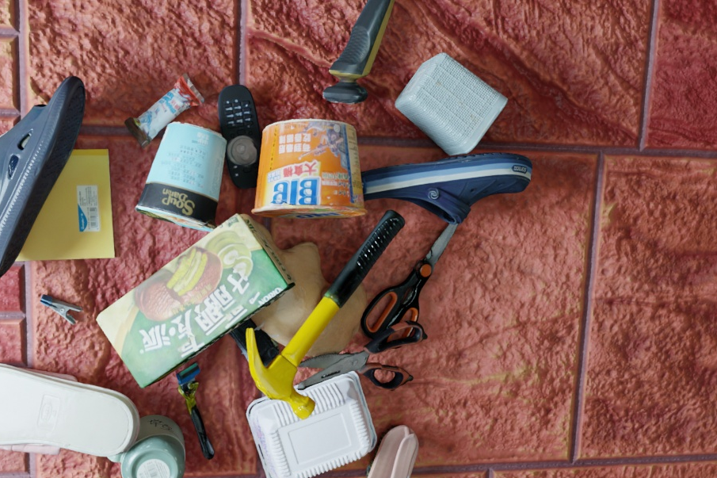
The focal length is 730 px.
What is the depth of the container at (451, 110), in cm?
98.4
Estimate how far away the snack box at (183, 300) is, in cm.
93.9
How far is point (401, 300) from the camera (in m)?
1.045
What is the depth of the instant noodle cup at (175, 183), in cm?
93.4
